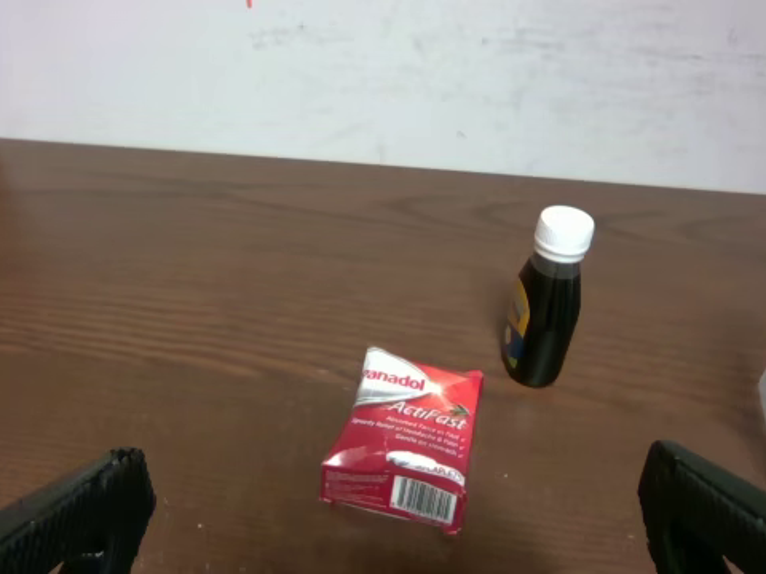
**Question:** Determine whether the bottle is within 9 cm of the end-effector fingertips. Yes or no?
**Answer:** No.

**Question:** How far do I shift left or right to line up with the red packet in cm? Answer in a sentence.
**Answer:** In the left-right direction, the red packet is displaced from the claw by 1 cm to the right.

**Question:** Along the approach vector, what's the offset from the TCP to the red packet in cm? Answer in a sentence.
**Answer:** Looking down the gripper's axis, the fingertips are behind the red packet by 12 cm.

